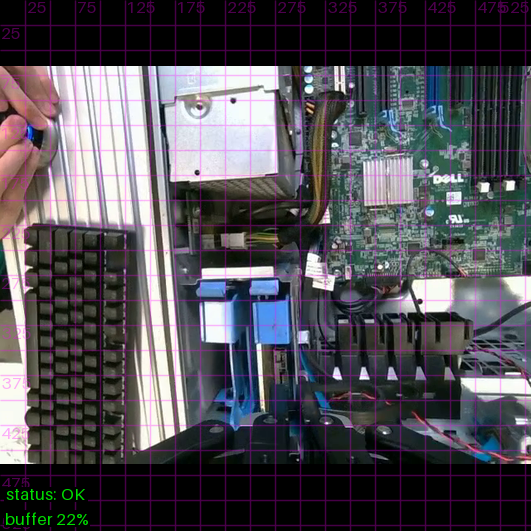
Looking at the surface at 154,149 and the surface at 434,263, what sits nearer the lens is the surface at 154,149.
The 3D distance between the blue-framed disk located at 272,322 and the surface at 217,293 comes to 4cm.
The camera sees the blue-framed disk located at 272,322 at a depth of 19cm.
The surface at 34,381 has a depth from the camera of 37cm.
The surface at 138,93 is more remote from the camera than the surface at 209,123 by 17cm.
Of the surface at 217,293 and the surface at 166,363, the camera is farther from the surface at 166,363.
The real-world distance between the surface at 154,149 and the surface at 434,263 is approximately 26cm.
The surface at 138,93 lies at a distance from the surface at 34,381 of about 35cm.
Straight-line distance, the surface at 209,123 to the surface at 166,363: 30cm.
